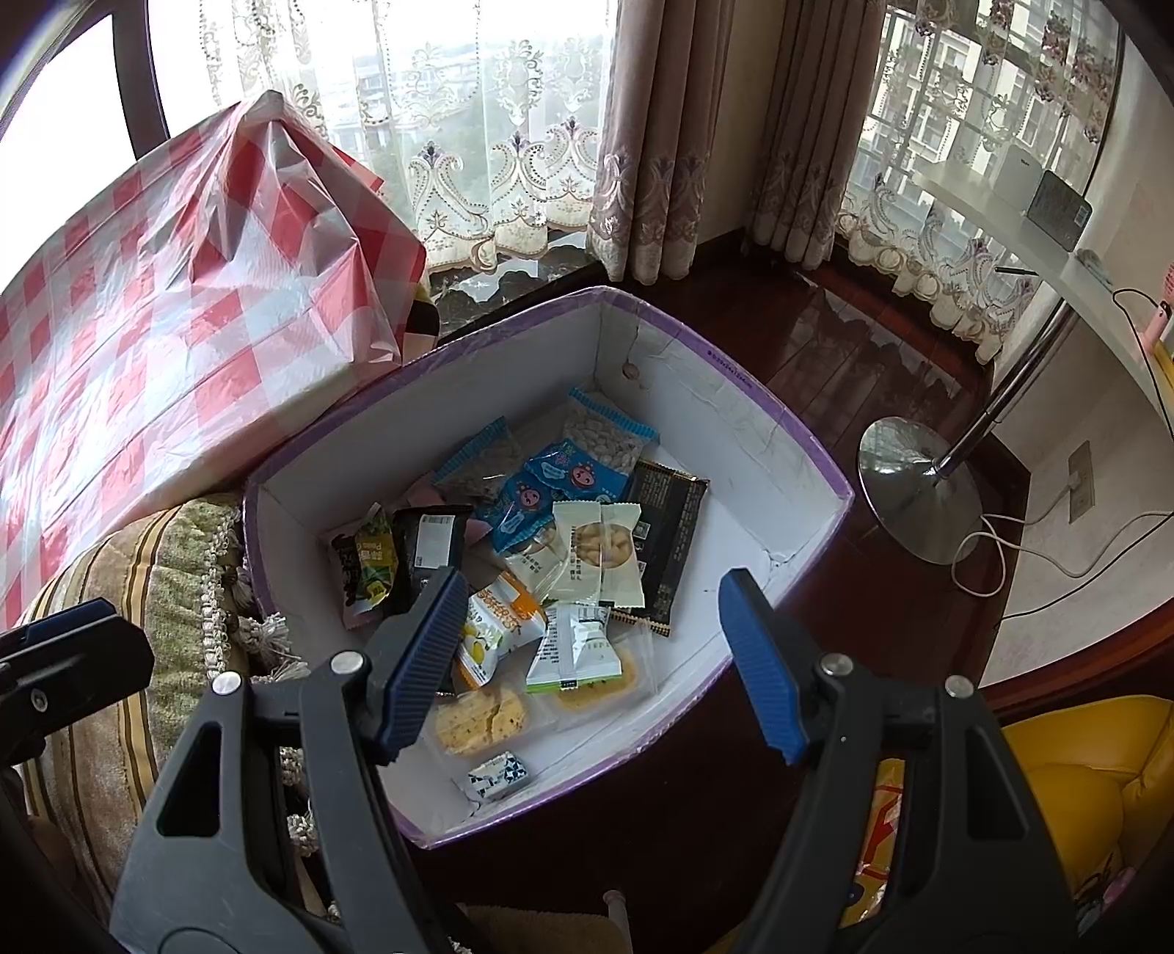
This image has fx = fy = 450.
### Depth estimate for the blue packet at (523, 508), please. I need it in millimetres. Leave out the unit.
318

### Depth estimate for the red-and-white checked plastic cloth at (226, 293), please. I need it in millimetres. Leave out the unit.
289

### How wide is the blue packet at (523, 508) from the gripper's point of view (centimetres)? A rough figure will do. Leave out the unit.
5

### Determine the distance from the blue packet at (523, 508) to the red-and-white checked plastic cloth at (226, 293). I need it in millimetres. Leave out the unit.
340

